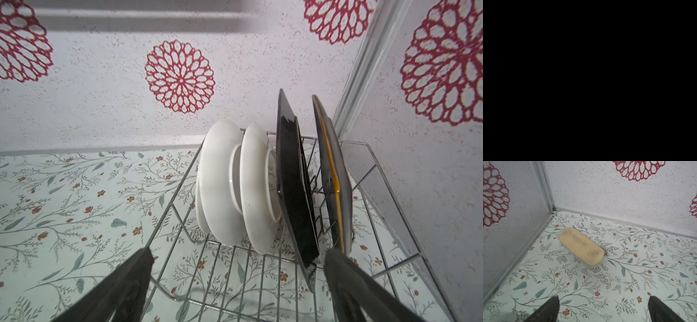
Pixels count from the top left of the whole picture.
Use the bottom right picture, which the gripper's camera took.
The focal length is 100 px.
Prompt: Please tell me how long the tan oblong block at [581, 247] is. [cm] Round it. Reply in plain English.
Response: The actual length of the tan oblong block at [581, 247] is close to 17 cm.

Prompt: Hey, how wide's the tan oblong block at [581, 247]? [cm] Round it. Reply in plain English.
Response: The physical width of the tan oblong block at [581, 247] comes out to 7 cm.

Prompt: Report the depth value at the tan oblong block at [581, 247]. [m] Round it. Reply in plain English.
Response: The distance from the camera to the tan oblong block at [581, 247] is 0.32 m.

